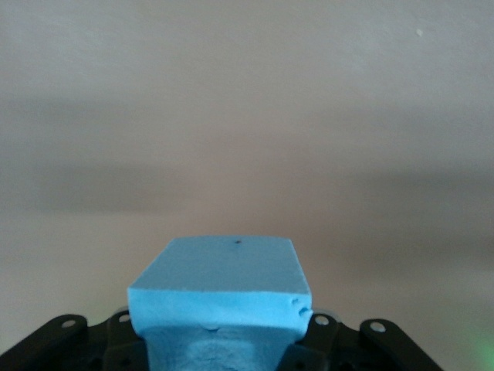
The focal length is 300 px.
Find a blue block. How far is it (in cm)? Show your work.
Pixel: (220, 303)
Endpoints: (129, 303), (310, 303)
Apparent size = 310 - 129 = 181 px
True size ≈ 6.1 cm
Distance = focal length * true size / apparent size = 300 * 6.1 / 181 = 10.1 cm
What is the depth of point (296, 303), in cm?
9.9
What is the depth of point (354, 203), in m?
0.415
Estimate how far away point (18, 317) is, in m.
0.485
